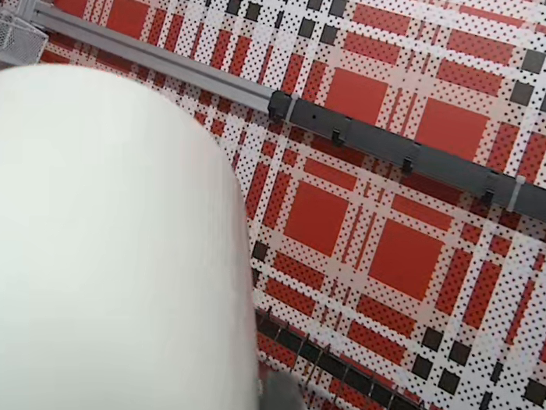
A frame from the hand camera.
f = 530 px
Note to self: check how much farther the surface at [79, 26] is from the camera than the surface at [478, 138].
Answer: 0.147 m
Give me the range from the camera to the surface at [425, 273].
Answer: 0.635 m
Say the depth of the surface at [24, 302].
Answer: 0.062 m
Depth comparison between the surface at [31, 147] and the surface at [353, 123]: which is farther?
Answer: the surface at [353, 123]
Estimate the distance from the camera to the surface at [363, 137].
Answer: 0.596 m
need distance the surface at [24, 302] to the surface at [31, 147]
Answer: 0.030 m
